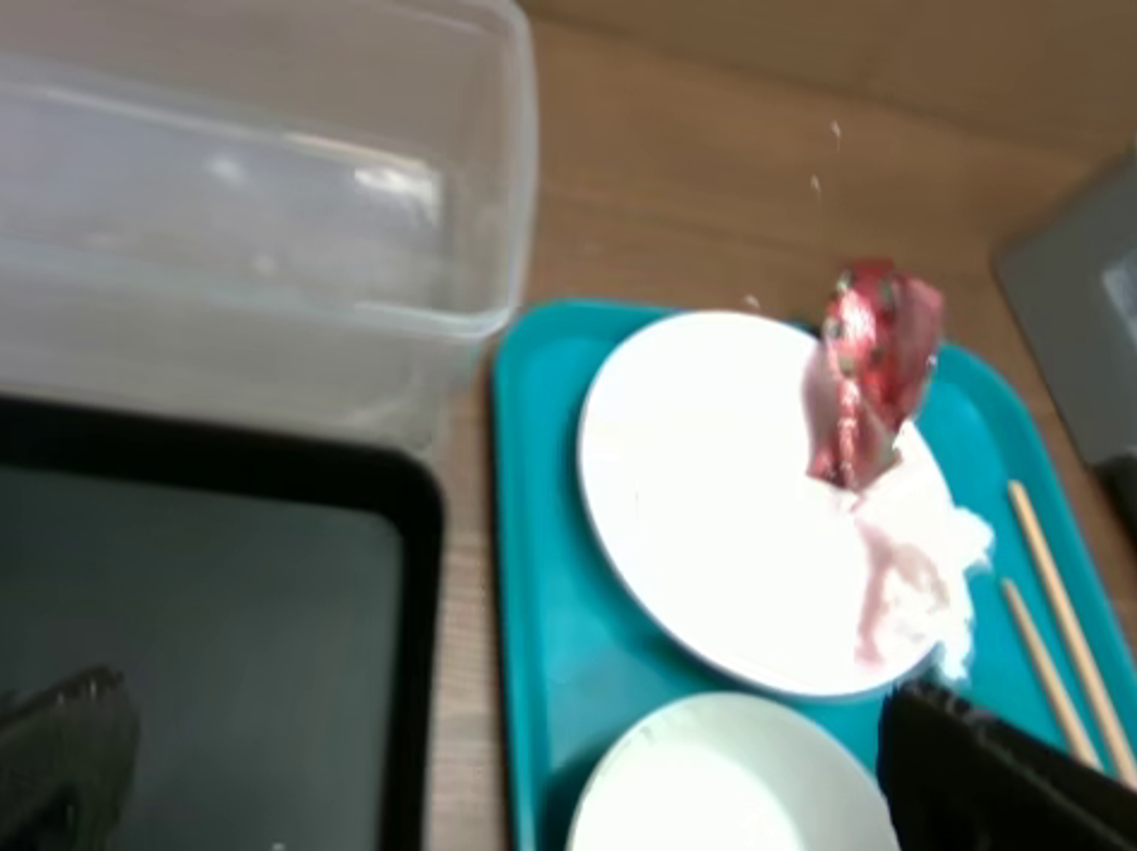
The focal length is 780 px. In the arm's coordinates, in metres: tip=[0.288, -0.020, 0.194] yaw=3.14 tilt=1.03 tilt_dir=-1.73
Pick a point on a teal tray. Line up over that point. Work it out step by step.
Teal tray: pixel (596, 670)
Going straight down, the gripper lands at: (352, 836)
Gap right in the image ≈ 0.089 m
Gap up in the image ≈ 0.062 m
Image right, in the arm's axes = (cos(yaw), sin(yaw)) = (cos(3.14), sin(3.14)) = (-1.000, 0.002)
Image up, in the arm's axes = (-sin(yaw), cos(yaw)) = (-0.002, -1.000)
Move = gap right × image right + gap up × image up = 0.089 × (-1.000, 0.002) + 0.062 × (-0.002, -1.000) = (-0.089, -0.062) m
Target = tip + move = (0.288, -0.020) + (-0.089, -0.062) = (0.199, -0.082) m
Distance to move = √((-0.089)² + (-0.062)²) = 0.108 m
Lined up to begin with (within 0.02 m)? 0.108 ≥ 0.02, so no
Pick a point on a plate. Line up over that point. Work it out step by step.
Plate: pixel (730, 535)
Going straight down, the gripper lands at: (352, 836)
Gap right in the image ≈ 0.154 m
Gap up in the image ≈ 0.125 m
Image right, in the arm's axes = (cos(yaw), sin(yaw)) = (cos(3.14), sin(3.14)) = (-1.000, 0.002)
Image up, in the arm's axes = (-sin(yaw), cos(yaw)) = (-0.002, -1.000)
Move = gap right × image right + gap up × image up = 0.154 × (-1.000, 0.002) + 0.125 × (-0.002, -1.000) = (-0.154, -0.125) m
Target = tip + move = (0.288, -0.020) + (-0.154, -0.125) = (0.134, -0.145) m
Distance to move = √((-0.154)² + (-0.125)²) = 0.198 m
Lined up to begin with (within 0.02 m)? 0.198 ≥ 0.02, so no
